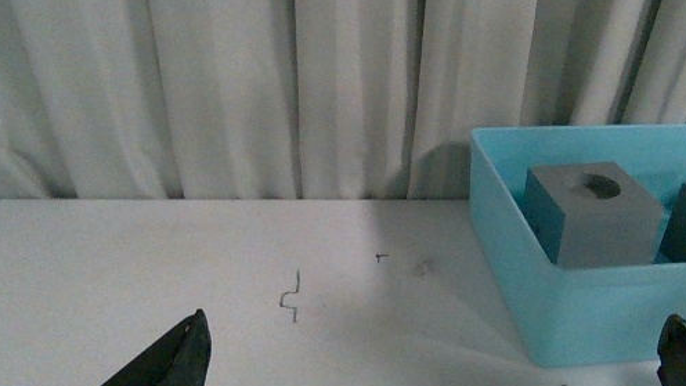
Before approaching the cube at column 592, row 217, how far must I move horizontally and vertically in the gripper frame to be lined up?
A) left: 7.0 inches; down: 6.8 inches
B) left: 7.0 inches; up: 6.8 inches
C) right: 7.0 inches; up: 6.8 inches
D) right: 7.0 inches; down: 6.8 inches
D)
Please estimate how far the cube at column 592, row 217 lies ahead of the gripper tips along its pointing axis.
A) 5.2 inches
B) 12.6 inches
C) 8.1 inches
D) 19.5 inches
B)
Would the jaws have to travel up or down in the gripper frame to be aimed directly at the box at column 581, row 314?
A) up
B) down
B)
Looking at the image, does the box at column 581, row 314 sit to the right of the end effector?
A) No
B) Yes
B)
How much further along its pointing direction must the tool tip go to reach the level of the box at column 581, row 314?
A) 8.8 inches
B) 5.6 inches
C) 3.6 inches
A)
